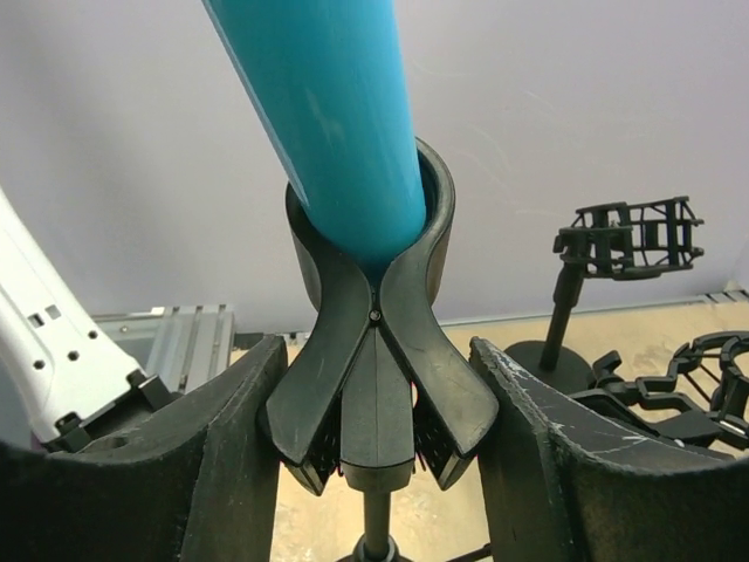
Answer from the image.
100 mm forward along the gripper axis — would that still leave it short of the black shock-mount stand @ [625, 242]?
(1) Yes (2) No

(1) Yes

Relative to where the hand is now, is the black shock-mount stand @ [625, 242] left or right?
(1) right (2) left

(1) right

Does the curved black clip lie closer than 67 mm to the tips of the claw?
(1) No (2) Yes

(2) Yes

